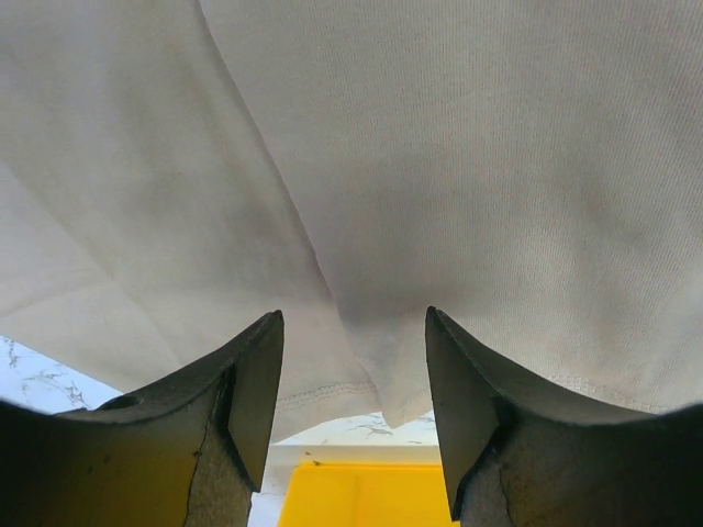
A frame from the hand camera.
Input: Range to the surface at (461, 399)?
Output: Its depth is about 3.9in.
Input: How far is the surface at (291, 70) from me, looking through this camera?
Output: Maybe 4.3in.
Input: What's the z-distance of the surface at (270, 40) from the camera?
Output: It's about 4.2in away.
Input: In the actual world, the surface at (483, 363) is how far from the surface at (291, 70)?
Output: Roughly 3.4in in a straight line.
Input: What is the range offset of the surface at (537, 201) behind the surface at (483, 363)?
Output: Roughly 1.1in.
